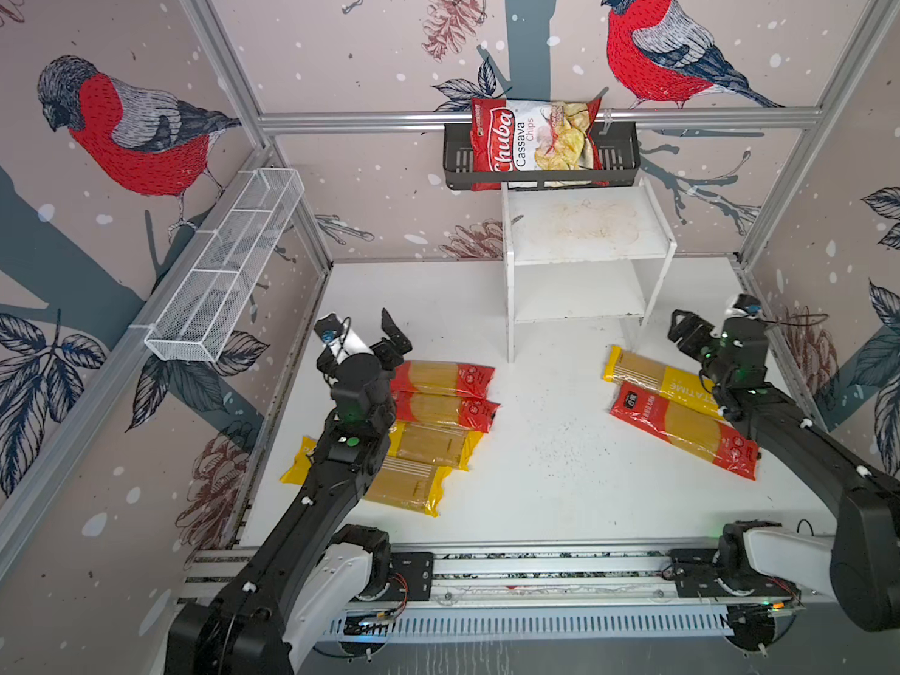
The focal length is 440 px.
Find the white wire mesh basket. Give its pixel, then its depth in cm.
(233, 254), 81.7 cm
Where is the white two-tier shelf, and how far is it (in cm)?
(597, 255), 78.2 cm
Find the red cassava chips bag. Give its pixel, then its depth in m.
(507, 134), 0.881 m
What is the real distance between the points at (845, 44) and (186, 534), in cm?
149.9
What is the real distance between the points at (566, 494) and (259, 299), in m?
0.77
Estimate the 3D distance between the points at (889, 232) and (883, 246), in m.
0.03
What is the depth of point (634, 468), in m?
0.87
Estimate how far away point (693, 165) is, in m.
1.07
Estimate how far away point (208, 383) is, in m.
0.82
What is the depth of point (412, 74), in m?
0.91
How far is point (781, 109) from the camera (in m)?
0.95
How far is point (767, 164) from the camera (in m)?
1.06
